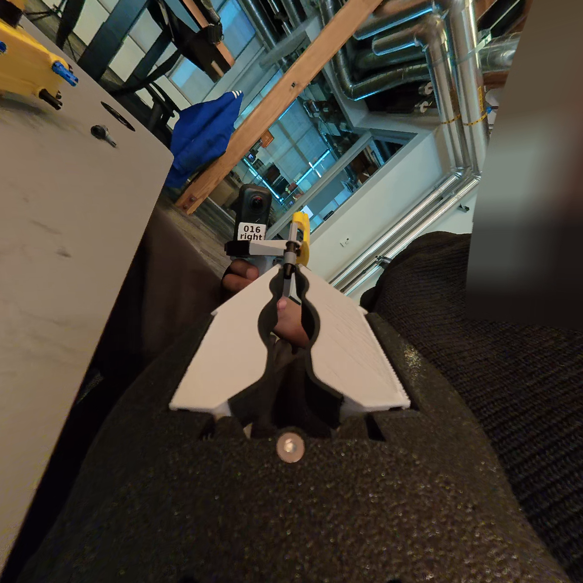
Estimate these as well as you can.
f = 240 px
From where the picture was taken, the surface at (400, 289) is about 0.299 meters away.
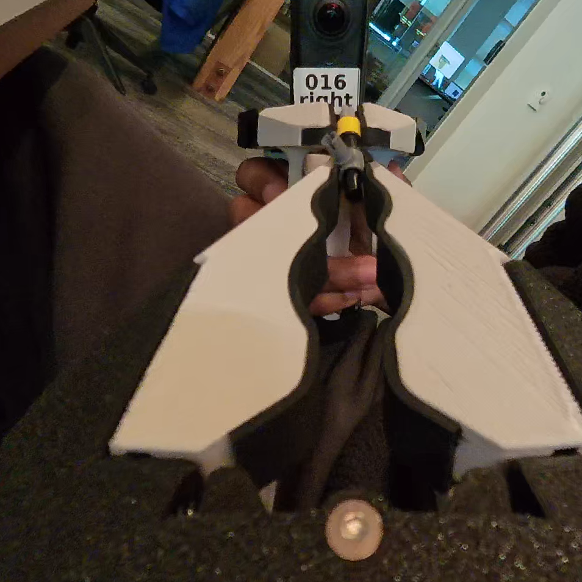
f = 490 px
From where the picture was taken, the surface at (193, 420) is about 0.073 meters away.
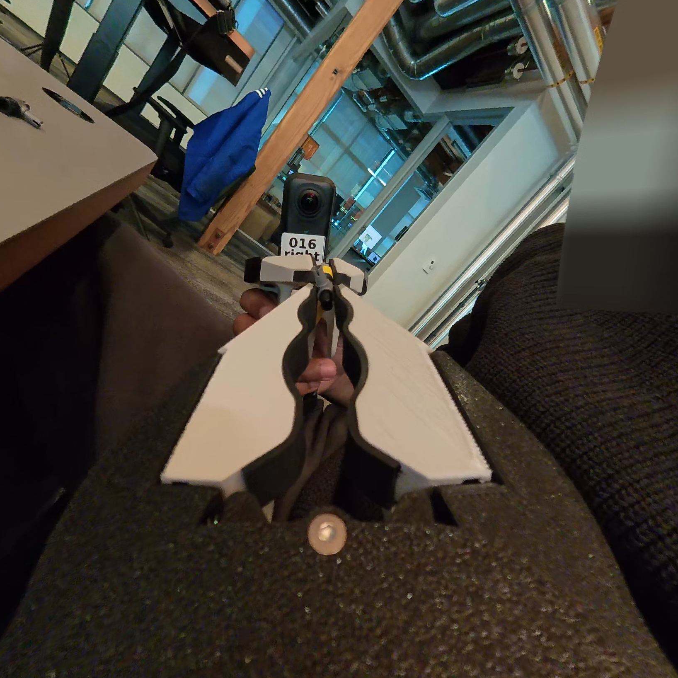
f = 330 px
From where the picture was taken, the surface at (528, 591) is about 0.049 meters away.
